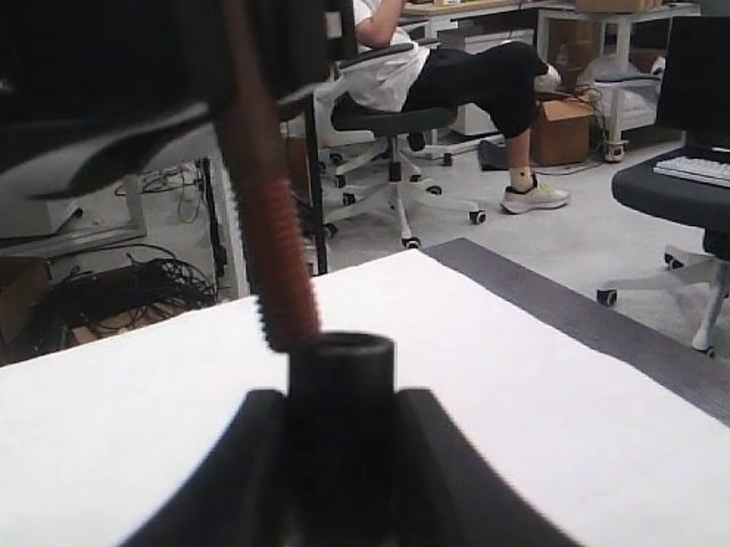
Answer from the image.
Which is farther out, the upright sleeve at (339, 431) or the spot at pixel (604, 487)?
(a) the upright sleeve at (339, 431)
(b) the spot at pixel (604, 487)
(b)
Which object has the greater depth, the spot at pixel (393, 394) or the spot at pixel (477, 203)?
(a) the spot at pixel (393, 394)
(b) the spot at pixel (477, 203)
(b)
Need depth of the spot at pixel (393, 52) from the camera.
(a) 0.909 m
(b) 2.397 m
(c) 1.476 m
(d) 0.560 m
(b)
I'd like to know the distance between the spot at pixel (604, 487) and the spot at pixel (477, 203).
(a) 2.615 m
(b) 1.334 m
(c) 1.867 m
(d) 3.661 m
(a)
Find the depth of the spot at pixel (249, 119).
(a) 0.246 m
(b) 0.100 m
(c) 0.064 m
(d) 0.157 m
(b)
